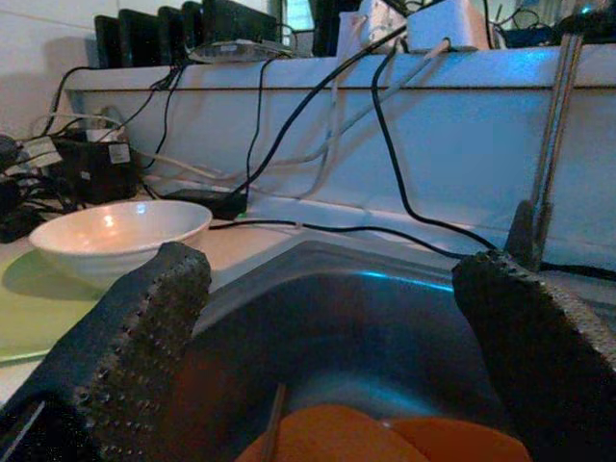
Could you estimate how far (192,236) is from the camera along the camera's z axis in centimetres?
34.4

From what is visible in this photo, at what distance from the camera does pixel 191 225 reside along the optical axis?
0.415 m

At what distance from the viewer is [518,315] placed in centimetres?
7.7

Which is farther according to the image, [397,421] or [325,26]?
[325,26]

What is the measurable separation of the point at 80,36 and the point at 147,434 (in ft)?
3.255

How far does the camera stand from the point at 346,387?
465 mm

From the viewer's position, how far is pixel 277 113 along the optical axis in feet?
1.779

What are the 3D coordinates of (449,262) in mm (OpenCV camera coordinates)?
(171, 38, 455)

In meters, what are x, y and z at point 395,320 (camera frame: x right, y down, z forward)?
(0.104, 0.104, 0.443)

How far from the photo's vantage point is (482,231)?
451mm

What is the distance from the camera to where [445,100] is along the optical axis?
0.423m

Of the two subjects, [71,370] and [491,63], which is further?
[491,63]

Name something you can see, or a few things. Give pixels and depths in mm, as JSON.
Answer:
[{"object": "orange dishes", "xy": [355, 437], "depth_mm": 357}]

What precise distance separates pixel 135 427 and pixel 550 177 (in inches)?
16.13

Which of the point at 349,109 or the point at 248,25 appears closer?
the point at 349,109

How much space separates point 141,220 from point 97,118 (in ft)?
1.477

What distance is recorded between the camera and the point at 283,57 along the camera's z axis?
0.541 meters

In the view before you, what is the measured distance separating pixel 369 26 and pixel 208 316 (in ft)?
1.236
